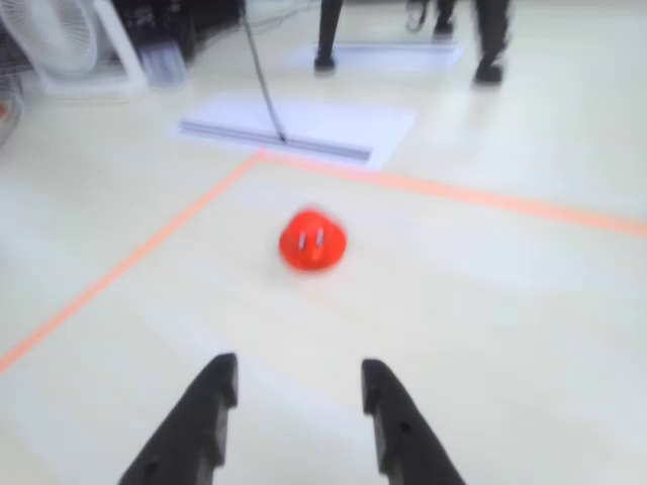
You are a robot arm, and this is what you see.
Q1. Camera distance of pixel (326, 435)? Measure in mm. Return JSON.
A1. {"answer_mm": 214}

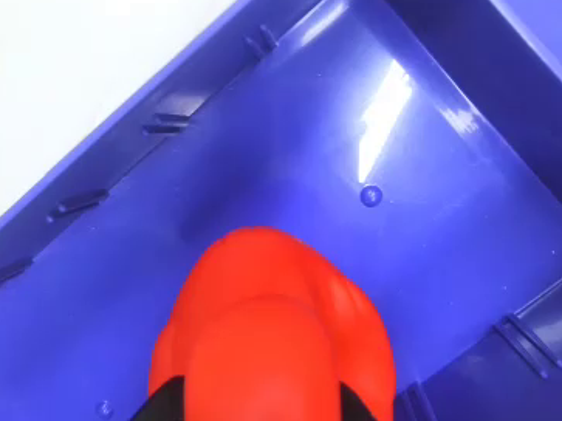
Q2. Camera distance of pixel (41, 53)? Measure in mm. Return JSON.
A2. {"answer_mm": 181}

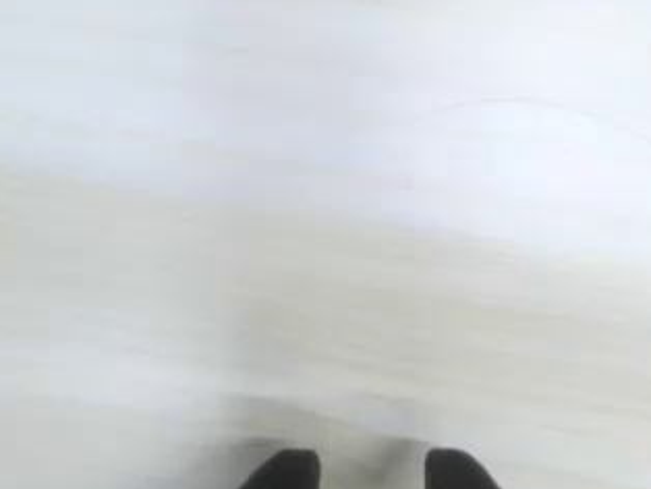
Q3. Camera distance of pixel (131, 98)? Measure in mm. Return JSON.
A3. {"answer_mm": 123}

